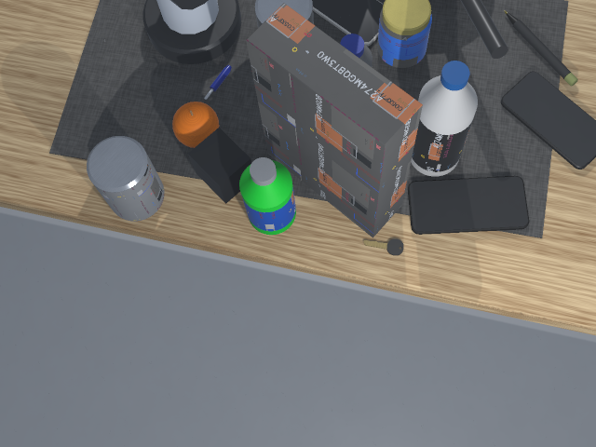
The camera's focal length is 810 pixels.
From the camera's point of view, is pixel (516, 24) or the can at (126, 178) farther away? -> pixel (516, 24)
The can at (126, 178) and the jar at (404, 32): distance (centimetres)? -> 39.6
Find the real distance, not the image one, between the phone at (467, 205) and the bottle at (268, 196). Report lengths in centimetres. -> 26.9
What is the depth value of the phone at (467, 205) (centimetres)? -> 103.8
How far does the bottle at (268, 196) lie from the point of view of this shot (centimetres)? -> 94.4
